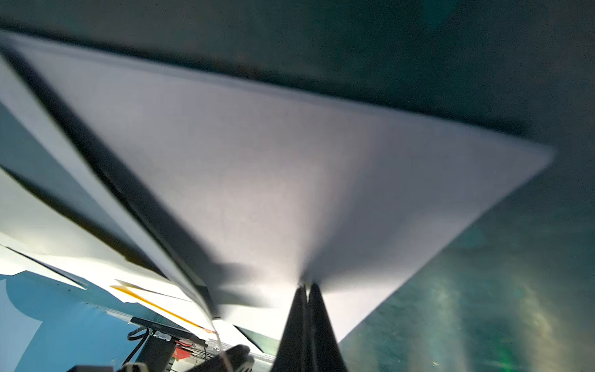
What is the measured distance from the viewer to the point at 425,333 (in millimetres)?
108

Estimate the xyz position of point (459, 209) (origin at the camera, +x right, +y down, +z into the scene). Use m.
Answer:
(0.034, 0.005, 0.047)

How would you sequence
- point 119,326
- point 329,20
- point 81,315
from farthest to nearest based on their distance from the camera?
point 119,326 > point 81,315 > point 329,20

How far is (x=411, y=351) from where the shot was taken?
135 millimetres

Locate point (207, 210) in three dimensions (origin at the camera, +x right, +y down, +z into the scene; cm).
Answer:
(-3.0, 0.7, 7.6)

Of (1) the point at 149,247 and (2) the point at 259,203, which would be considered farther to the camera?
(1) the point at 149,247

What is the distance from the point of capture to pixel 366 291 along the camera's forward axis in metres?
0.089

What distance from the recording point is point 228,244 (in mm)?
91

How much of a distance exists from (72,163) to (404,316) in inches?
5.27

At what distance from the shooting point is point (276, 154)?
49mm

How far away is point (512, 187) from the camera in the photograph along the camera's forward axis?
0.040 meters

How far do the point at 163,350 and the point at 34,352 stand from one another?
1.134 feet

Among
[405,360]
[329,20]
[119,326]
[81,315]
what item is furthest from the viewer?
[119,326]

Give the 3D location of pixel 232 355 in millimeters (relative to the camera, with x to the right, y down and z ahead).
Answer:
(-36, 86, 129)

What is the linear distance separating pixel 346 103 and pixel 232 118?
0.074ft

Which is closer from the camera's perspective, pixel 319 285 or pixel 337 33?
pixel 337 33

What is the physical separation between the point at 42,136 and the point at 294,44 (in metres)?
0.078

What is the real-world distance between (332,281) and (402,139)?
68mm

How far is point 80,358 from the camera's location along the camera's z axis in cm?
65.3

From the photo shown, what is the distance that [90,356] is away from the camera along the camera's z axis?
2.199 feet

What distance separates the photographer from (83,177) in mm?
76

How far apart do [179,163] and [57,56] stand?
29 mm

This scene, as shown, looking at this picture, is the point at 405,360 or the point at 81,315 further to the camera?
the point at 81,315
